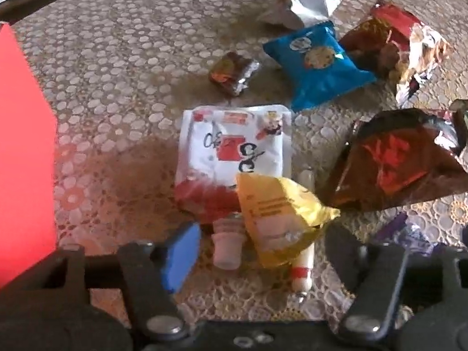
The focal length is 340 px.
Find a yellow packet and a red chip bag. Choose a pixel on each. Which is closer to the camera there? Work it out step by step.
Yellow packet: at (277, 217), depth ≈ 16.1 cm
Red chip bag: at (399, 45), depth ≈ 25.9 cm
Comparison: 16.1 < 25.9
Closer to the camera: yellow packet
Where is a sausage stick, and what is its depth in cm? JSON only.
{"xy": [303, 271], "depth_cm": 17.8}
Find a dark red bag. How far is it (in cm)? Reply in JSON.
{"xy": [399, 161], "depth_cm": 19.1}
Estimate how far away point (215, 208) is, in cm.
19.4
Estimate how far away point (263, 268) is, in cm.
18.9
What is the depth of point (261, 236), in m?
0.166
